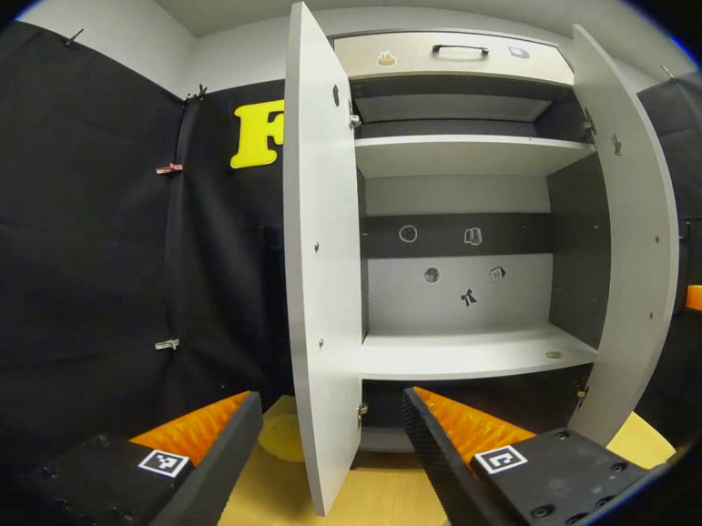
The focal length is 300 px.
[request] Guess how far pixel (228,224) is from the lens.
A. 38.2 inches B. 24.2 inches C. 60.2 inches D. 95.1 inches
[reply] A
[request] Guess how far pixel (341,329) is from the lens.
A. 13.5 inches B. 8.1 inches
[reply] A
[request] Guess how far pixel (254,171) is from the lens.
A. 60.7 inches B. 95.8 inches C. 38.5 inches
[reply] C
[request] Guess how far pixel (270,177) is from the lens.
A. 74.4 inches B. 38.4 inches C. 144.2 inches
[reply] B
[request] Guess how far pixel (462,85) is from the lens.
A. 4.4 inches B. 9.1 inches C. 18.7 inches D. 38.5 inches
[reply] C
